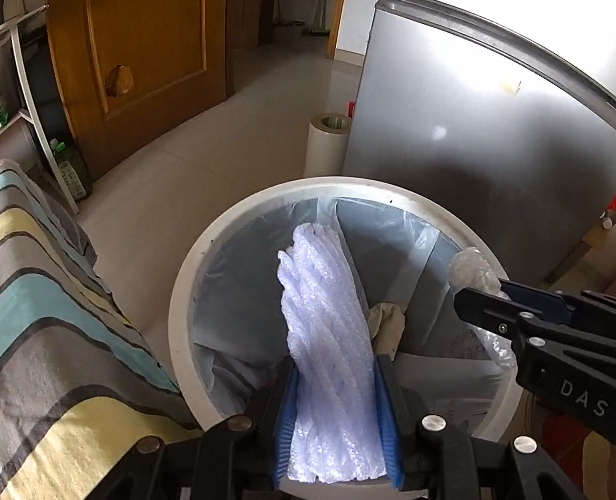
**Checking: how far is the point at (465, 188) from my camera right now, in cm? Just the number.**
48.0

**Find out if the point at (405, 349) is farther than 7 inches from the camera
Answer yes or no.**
Yes

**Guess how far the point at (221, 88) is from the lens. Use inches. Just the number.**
51.8

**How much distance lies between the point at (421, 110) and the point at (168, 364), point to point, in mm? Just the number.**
701

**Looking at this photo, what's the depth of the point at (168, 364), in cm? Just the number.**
60.0

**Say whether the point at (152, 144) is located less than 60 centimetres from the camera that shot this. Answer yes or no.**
No

